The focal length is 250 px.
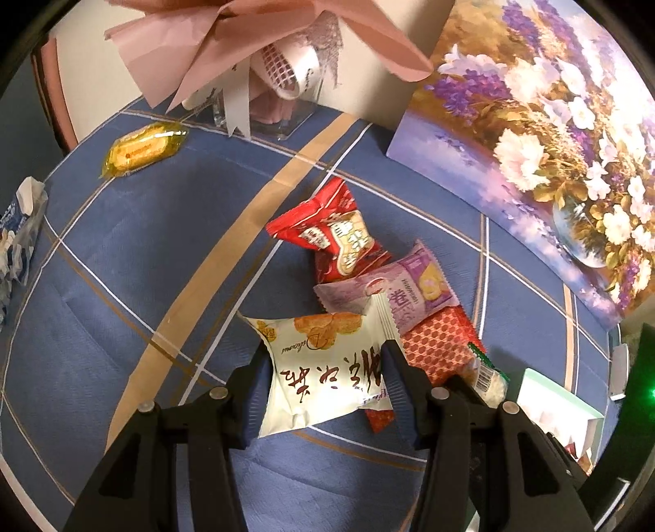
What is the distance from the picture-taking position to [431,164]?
26.6 cm

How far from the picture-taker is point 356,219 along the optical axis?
0.162 metres

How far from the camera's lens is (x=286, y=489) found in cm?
12.4

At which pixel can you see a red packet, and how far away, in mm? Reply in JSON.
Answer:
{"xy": [332, 237], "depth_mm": 155}

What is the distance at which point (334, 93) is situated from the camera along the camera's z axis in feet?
0.983

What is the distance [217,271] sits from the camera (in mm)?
181

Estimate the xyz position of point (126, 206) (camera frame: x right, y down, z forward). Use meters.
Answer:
(-0.204, -0.076, 0.188)

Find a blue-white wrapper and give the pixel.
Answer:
[21, 229]

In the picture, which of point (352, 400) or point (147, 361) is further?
point (147, 361)

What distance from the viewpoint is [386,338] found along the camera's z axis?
117 millimetres

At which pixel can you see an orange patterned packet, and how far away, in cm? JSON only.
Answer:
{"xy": [438, 348], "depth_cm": 17.6}

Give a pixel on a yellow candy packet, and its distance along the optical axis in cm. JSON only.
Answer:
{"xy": [143, 149], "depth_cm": 18.8}

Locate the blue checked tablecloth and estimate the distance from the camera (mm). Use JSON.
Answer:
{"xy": [143, 246], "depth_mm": 176}

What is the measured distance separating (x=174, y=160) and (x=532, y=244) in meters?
0.475

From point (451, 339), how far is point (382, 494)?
134 millimetres

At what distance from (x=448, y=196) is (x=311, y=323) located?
0.849 feet

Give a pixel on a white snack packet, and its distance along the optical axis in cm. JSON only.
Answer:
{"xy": [324, 364], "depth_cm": 11.0}

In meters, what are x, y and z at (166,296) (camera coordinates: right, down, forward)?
(-0.122, 0.012, 0.164)

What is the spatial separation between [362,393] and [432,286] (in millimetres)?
97

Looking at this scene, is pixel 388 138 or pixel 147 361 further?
pixel 388 138

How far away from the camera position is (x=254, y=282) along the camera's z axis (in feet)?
0.602

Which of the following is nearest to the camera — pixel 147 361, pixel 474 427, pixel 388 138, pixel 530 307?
pixel 474 427

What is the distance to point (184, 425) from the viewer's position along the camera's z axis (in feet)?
0.202
